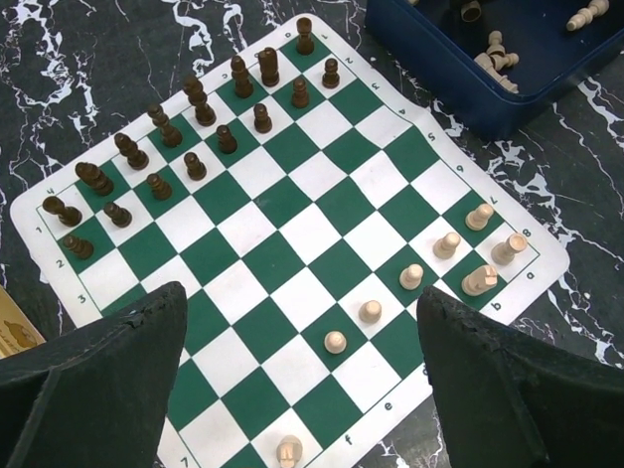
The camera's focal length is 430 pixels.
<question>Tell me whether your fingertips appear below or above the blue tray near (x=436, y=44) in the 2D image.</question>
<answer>Below.</answer>
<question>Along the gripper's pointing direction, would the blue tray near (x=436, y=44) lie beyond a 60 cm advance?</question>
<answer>No.</answer>
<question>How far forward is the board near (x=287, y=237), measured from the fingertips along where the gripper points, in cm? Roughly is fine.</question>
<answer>14</answer>
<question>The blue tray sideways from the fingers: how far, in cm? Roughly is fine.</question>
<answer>11 to the right</answer>
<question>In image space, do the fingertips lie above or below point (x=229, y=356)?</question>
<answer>Above.</answer>
